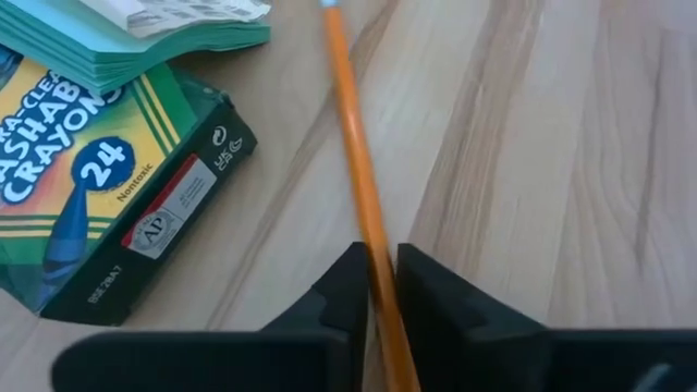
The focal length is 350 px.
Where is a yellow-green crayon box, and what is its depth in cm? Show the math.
Location: (120, 159)
Edges: (102, 324), (129, 84)
Span in the image = sqrt((129 - 102)^2 + (324 - 84)^2) = 242 px
Real span ≈ 6.5 cm
Distance = focal length * real span / span in the image = 350 * 6.5 / 242 = 9.4 cm
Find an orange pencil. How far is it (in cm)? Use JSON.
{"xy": [400, 370], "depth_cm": 9.5}
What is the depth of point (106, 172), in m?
0.089
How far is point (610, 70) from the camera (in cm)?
13.6
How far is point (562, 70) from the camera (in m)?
0.136
